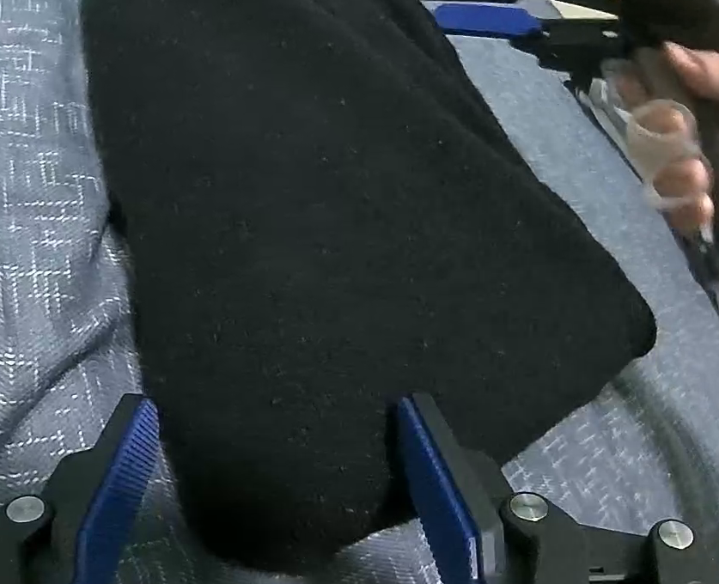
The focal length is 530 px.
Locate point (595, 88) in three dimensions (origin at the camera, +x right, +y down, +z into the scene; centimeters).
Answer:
(30.5, -24.8, 59.3)

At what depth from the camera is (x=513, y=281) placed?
0.185 metres

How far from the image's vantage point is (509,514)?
0.081 m

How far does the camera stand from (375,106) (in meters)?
0.179

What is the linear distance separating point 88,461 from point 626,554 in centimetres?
9.6

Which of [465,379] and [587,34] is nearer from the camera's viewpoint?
[465,379]

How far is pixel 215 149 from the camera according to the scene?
0.154 metres

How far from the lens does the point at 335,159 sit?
165mm

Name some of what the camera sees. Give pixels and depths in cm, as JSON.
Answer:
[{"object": "black garment", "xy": [297, 160], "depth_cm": 16.0}]

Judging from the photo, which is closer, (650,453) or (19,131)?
(19,131)

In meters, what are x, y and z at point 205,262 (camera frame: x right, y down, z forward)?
(-0.042, -0.008, 0.144)

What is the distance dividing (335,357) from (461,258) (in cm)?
6.0

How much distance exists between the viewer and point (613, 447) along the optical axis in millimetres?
268

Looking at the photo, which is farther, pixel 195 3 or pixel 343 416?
pixel 195 3

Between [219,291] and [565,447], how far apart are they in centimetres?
18.8

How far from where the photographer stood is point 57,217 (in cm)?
14.8

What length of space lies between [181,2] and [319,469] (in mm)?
165

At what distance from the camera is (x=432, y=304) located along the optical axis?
0.164 m
